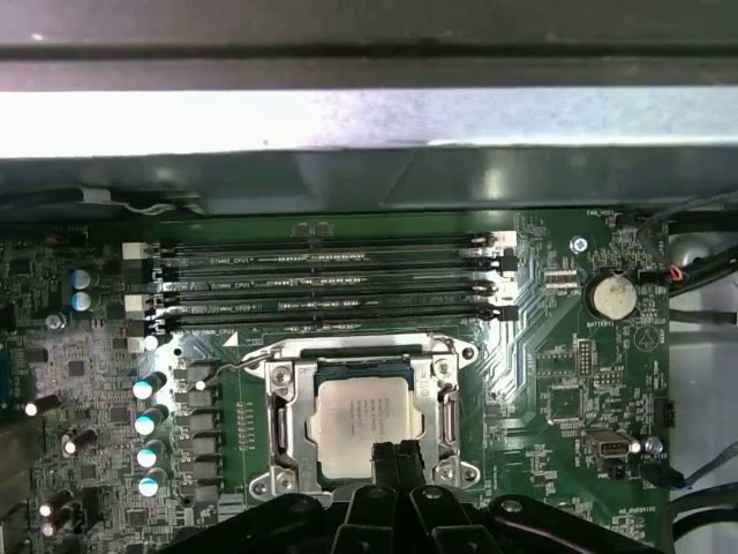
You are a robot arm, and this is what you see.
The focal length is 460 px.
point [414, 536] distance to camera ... 9.9 cm.
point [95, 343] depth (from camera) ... 19.5 cm.
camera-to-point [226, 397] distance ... 19.9 cm.
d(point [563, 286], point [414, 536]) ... 14.4 cm.
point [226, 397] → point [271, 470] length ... 3.7 cm.
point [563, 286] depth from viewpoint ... 20.7 cm.
